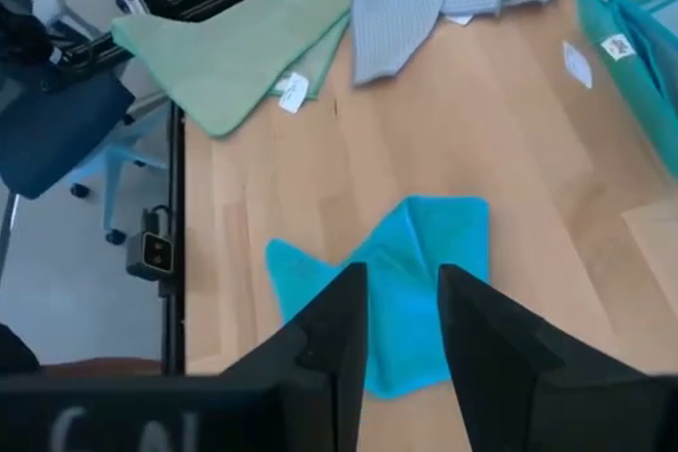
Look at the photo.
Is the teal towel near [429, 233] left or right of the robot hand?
right
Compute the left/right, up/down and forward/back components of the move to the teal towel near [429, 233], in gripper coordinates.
Right: 5.0 centimeters / down: 11.9 centimeters / forward: 30.8 centimeters
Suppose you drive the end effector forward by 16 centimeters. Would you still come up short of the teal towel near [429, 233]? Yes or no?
Yes
